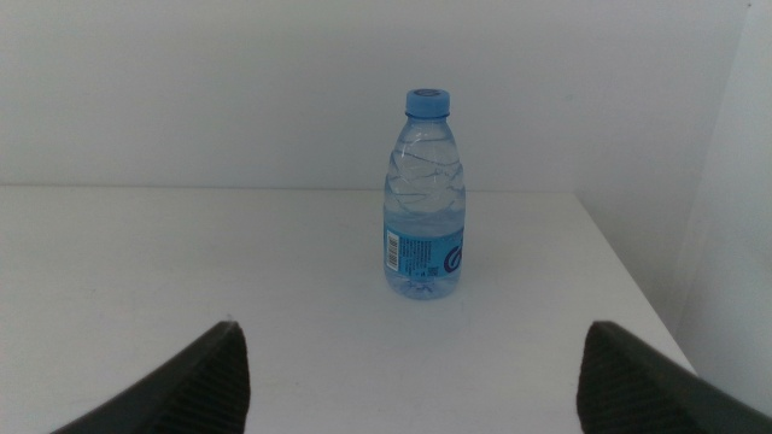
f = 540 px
the bottle range from camera (cm):
40.7
gripper opening for the bottle (cm):
6.2
the bottle longest dimension (cm):
16.5
